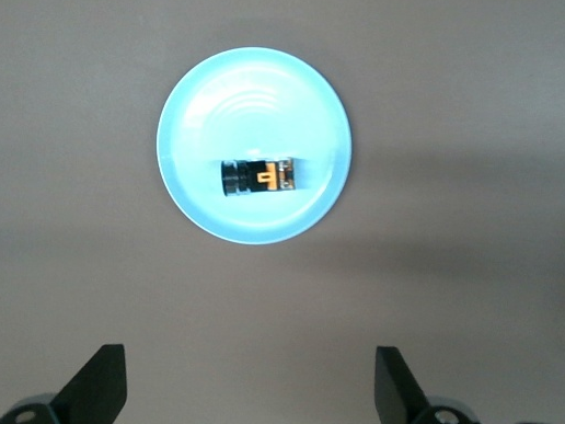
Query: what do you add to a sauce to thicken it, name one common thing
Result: Cornstarch
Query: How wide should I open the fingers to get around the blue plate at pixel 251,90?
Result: Approximately 186 millimetres.
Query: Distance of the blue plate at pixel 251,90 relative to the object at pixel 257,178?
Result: Approximately 85 millimetres.
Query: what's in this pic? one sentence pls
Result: A small black cylindrical item with orange markings is lying on a round light blue plate on a plain grey surface, with two dark gripper fingers at the bottom edge.
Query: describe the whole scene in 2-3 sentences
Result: The view looks down at a plain grey-brown surface with soft shadows on the right. A round, glossy light blue plate sits near the top, holding a small black cylindrical object with orange markings. Two black gripper fingers poke in at the bottom left and bottom right, and they aren't holding anything.
